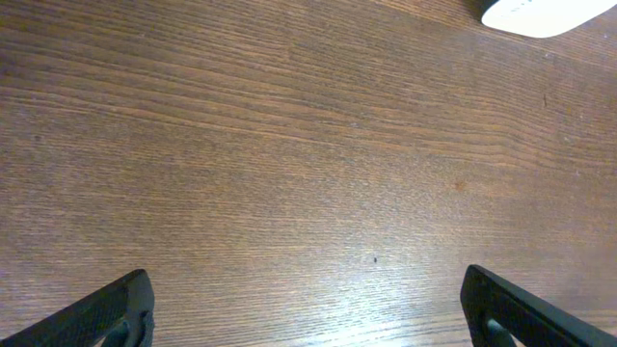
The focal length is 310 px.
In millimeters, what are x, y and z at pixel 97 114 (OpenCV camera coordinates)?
(-120, -34, 176)

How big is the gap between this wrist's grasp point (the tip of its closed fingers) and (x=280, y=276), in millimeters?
123

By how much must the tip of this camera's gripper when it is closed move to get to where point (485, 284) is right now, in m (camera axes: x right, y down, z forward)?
(0.048, -0.004, -0.011)

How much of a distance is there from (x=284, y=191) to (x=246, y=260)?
0.052 m

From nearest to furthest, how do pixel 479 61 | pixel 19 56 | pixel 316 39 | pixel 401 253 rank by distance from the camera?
pixel 19 56 < pixel 316 39 < pixel 401 253 < pixel 479 61

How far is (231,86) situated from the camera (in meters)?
0.199

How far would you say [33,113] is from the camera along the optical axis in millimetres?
166

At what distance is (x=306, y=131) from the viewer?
0.215 m

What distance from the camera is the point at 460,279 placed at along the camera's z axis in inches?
10.22

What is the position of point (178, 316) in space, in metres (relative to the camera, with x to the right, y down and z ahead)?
(-0.081, 0.088, 0.191)

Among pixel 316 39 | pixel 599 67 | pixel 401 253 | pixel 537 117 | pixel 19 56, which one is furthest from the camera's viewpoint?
pixel 599 67

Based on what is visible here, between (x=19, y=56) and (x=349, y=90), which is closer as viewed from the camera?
(x=19, y=56)

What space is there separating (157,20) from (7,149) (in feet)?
0.349

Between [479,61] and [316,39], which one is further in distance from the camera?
[479,61]

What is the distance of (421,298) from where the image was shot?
24.8 centimetres

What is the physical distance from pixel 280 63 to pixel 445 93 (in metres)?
0.137

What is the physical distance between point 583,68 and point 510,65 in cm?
9.6

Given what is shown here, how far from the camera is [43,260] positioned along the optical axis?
0.554ft

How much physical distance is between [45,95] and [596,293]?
487 mm

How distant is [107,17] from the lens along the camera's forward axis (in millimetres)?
176

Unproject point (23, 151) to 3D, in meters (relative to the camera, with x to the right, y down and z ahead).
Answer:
(-0.153, -0.012, 0.165)

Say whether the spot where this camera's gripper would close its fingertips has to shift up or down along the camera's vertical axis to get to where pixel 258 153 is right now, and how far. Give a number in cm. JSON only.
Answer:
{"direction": "up", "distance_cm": 4.7}

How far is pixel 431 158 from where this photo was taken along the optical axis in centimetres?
24.8

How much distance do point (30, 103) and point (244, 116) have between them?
0.372 feet

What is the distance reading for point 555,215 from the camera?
0.294m

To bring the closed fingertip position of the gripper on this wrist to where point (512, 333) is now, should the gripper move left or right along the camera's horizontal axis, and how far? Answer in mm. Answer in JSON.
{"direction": "right", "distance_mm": 49}

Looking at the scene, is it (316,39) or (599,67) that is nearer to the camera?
(316,39)
